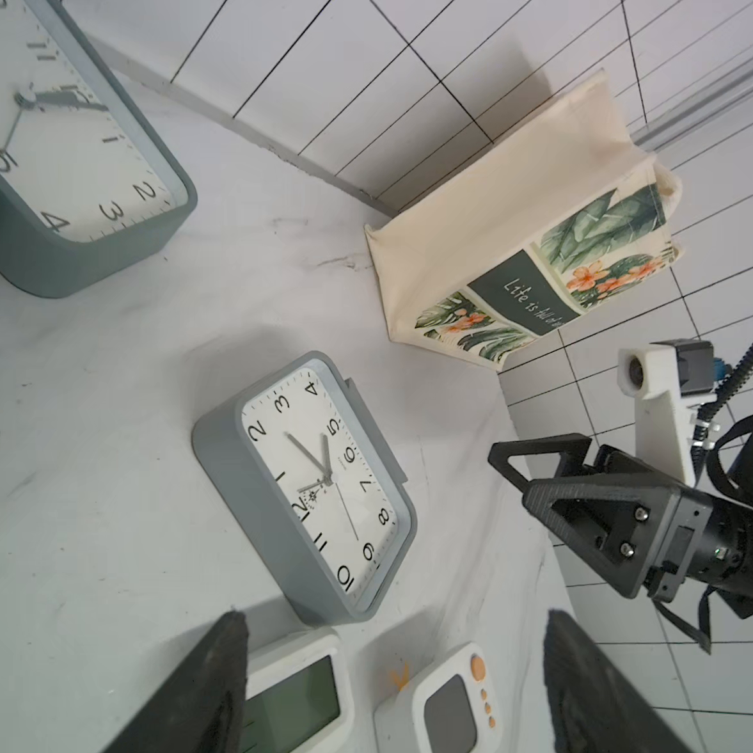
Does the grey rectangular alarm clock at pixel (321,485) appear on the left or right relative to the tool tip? left
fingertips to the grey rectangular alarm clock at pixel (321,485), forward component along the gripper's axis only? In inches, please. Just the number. 6.3
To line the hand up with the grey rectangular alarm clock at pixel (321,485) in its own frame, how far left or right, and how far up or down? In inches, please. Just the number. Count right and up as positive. (-1.6, -3.6)
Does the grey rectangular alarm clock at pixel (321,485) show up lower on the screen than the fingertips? no
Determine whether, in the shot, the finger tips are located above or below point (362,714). above
